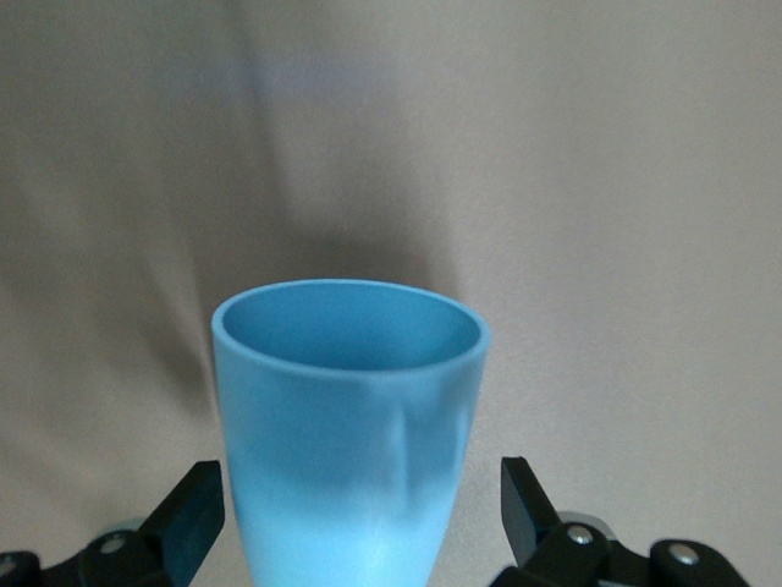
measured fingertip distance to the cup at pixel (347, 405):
0.065 metres.
